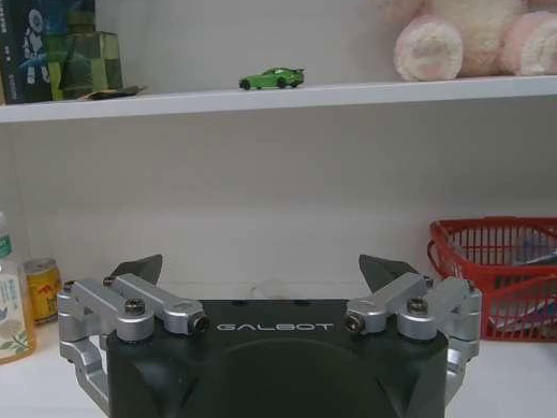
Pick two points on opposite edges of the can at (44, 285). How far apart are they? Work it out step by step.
Physical size ≈ 9.8 cm
Edges: (39, 259), (51, 320)
Size in the image = sqrt((51 - 39)^2 + (320 - 259)^2) = 62 px
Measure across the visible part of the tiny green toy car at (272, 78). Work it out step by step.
Physical size ≈ 8.2 cm
Edges: (238, 80), (303, 77)
Size in the image = sqrt((303 - 238)^2 + (80 - 77)^2) = 65 px
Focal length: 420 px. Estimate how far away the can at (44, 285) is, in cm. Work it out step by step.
Depth = focal length * physical size / size in the image = 420 * 9.8 / 62 = 66.4 cm
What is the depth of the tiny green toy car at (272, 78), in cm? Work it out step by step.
Depth = focal length * physical size / size in the image = 420 * 8.2 / 65 = 53.0 cm
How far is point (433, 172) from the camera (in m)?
0.680
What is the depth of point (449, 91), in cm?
42.8
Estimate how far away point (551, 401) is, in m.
0.456
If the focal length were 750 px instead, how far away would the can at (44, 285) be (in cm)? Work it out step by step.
Depth = focal length * physical size / size in the image = 750 * 9.8 / 62 = 118.5 cm
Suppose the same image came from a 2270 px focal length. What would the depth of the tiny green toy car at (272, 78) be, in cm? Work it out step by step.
Depth = focal length * physical size / size in the image = 2270 * 8.2 / 65 = 286.4 cm
